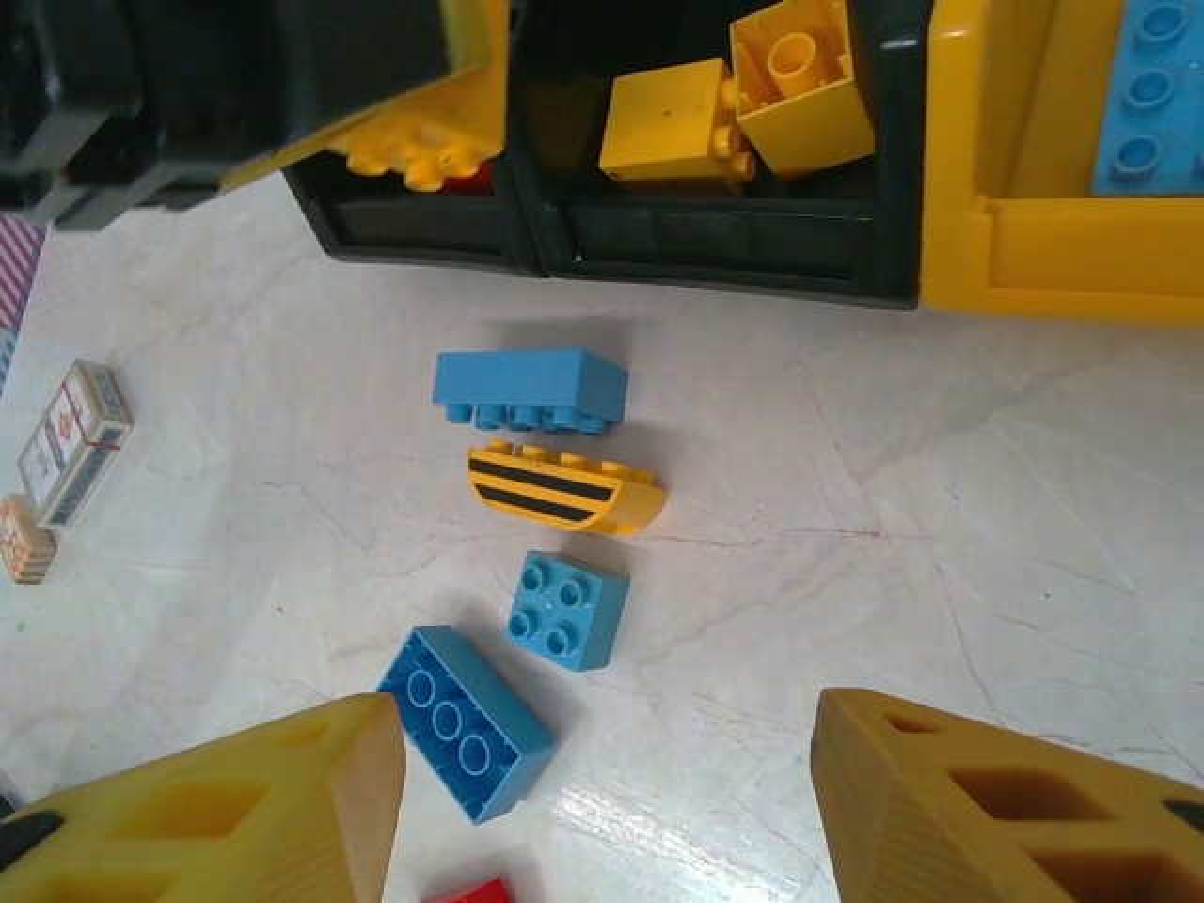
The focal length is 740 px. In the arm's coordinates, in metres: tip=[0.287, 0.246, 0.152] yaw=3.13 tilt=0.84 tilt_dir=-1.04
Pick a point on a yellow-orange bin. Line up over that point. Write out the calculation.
Yellow-orange bin: at (979, 189)
Going straight down, the gripper lands at: (848, 671)
Gap right in the picture ≈ 0.050 m
Gap up in the picture ≈ 0.109 m
Picture right, in the arm's axes = (cos(yaw), sin(yaw)) = (cos(3.13), sin(3.13)) = (-1.000, 0.012)
Picture up, in the arm's axes = (-sin(yaw), cos(yaw)) = (-0.012, -1.000)
Move = gap right × picture right + gap up × picture up = 0.050 × (-1.000, 0.012) + 0.109 × (-0.012, -1.000) = (-0.051, -0.108) m
New position = tip + move = (0.287, 0.246) + (-0.051, -0.108) = (0.236, 0.138) m
Distance to move = √((-0.051)² + (-0.108)²) = 0.119 m
Already lined up (within 0.02 m)? 0.119 ≥ 0.02, so no
